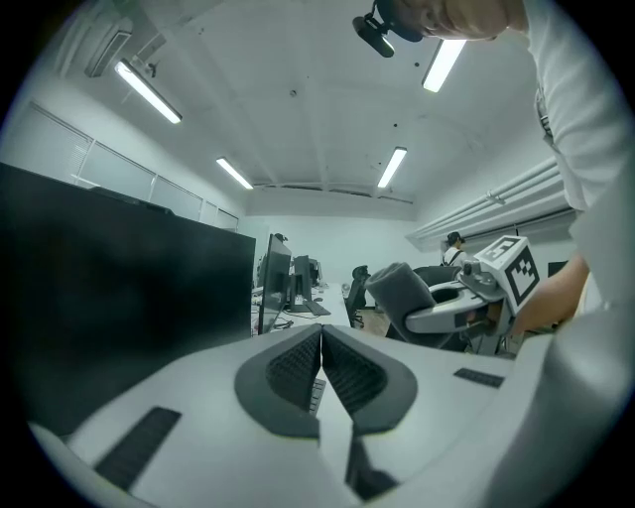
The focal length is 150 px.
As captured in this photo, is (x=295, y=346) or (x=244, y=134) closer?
(x=295, y=346)

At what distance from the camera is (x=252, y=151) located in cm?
276.6

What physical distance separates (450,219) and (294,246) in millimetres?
3599

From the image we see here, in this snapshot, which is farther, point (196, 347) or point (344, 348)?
point (196, 347)

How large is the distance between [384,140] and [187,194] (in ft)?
12.812

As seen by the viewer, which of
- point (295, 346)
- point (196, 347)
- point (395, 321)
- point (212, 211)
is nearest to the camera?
point (295, 346)

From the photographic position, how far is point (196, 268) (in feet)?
0.701

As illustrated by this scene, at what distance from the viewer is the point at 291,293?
3.810 ft

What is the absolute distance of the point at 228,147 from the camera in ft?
8.643

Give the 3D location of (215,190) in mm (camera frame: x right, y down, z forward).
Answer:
(-2436, -1472, 2933)

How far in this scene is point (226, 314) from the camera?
0.274m

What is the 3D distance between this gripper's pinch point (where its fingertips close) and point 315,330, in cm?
1.9

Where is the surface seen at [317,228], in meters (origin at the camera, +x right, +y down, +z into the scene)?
(-0.083, -0.640, 3.912)

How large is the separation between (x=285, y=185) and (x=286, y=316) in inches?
159.42

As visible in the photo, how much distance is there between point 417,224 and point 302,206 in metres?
3.324

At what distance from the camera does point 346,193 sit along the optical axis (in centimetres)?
407.8

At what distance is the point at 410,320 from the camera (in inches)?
6.37

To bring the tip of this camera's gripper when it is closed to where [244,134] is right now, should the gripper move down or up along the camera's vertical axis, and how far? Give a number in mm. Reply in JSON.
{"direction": "up", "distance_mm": 2377}

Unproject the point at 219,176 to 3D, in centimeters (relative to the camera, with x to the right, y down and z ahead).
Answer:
(-241.3, -185.1, 297.4)

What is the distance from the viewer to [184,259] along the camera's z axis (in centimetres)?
19.1

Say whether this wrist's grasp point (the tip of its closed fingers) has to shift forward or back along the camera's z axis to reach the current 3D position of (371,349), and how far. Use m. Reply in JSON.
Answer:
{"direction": "back", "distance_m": 0.042}

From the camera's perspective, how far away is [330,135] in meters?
2.395

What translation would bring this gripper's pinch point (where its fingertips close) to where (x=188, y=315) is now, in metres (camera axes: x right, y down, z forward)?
(-0.230, 0.051, 0.083)

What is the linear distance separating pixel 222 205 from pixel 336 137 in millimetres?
3047

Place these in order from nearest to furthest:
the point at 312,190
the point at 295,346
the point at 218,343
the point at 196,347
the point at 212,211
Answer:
the point at 295,346 → the point at 196,347 → the point at 218,343 → the point at 212,211 → the point at 312,190

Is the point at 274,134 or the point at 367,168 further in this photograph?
the point at 367,168

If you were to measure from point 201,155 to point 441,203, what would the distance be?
5.517 m
